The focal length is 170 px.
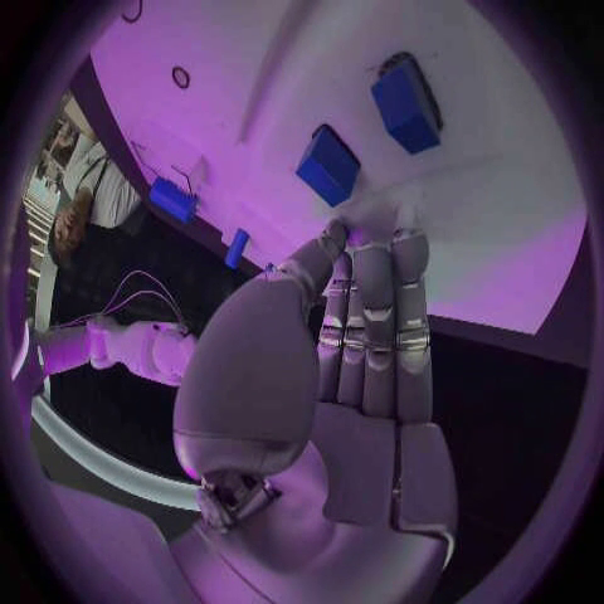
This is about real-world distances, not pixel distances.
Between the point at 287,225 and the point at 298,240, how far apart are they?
0.021 metres

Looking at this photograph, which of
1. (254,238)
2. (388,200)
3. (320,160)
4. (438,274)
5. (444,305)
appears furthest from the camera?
(254,238)

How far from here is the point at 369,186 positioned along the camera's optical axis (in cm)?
7.2

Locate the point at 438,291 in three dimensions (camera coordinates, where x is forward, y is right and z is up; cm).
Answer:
(12.1, 12.0, 0.7)

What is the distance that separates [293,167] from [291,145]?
0.046 feet

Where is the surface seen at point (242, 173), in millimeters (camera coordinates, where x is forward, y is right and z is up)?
(108, -46, 78)

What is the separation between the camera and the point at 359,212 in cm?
9.2

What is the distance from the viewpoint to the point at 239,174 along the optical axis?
11.1 centimetres

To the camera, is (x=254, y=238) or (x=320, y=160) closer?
(x=320, y=160)

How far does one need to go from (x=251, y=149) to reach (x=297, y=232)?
0.248 feet

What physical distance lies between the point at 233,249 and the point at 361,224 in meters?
0.139

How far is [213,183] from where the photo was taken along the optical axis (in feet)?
0.447

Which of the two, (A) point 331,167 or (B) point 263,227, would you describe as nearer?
(A) point 331,167

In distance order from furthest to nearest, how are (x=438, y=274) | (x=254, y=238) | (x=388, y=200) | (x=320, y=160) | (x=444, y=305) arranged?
(x=254, y=238) → (x=444, y=305) → (x=438, y=274) → (x=388, y=200) → (x=320, y=160)

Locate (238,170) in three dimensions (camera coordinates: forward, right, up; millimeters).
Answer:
(107, -49, 79)

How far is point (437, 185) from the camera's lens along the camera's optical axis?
0.051 metres

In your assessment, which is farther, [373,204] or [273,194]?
[273,194]

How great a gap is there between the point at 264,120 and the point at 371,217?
0.239ft

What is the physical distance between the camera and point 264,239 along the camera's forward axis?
0.194 m

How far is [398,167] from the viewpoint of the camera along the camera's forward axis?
5.5 centimetres

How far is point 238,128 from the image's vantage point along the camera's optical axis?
0.069 meters

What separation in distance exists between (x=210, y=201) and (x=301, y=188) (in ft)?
0.476

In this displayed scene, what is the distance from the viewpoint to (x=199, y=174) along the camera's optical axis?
11.9 centimetres
